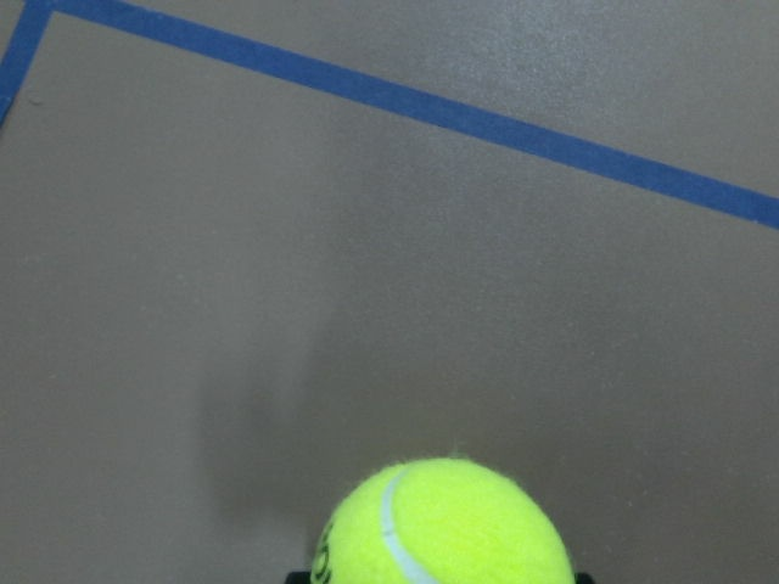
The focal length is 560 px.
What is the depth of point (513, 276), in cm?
18.9
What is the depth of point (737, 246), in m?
0.190
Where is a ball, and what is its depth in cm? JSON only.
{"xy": [431, 520], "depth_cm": 12.8}
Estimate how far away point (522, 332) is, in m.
0.187
